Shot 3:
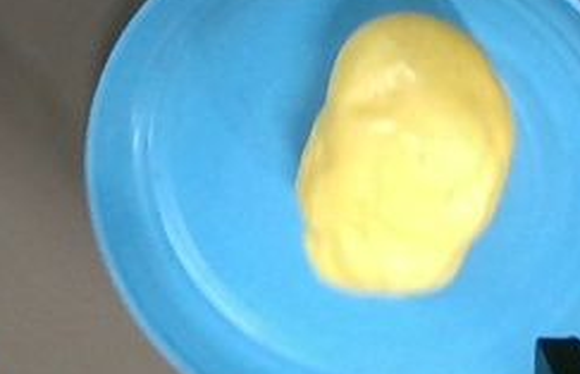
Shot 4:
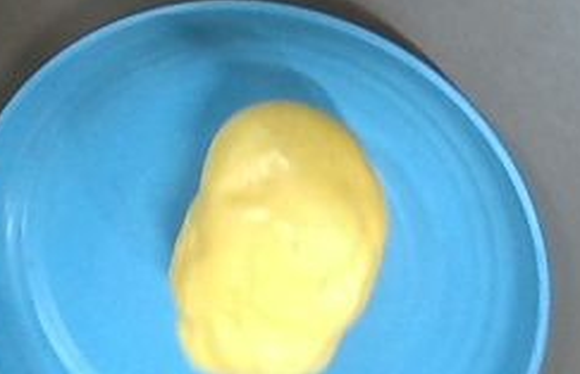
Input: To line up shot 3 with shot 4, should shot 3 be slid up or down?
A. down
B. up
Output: A.
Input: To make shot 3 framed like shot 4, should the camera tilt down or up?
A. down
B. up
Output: B.
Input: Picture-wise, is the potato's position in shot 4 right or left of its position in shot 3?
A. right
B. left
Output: B.
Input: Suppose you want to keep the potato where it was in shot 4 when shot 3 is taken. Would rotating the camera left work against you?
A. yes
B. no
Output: A.
